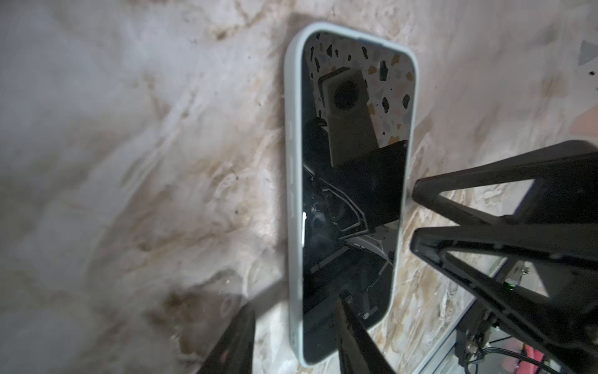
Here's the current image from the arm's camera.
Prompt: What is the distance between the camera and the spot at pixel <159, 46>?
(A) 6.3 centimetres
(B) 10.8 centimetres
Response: A

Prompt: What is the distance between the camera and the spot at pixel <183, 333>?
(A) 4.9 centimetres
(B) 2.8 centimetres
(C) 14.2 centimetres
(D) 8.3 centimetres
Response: D

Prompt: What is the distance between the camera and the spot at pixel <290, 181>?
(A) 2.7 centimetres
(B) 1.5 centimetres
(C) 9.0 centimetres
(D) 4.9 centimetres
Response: C

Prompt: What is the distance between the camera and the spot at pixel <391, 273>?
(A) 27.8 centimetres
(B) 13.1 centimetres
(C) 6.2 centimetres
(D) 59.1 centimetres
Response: B

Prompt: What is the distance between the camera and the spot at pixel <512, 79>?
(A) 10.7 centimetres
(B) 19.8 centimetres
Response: B

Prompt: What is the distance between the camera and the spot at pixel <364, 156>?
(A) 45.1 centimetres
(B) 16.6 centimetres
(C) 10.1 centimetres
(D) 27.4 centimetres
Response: C

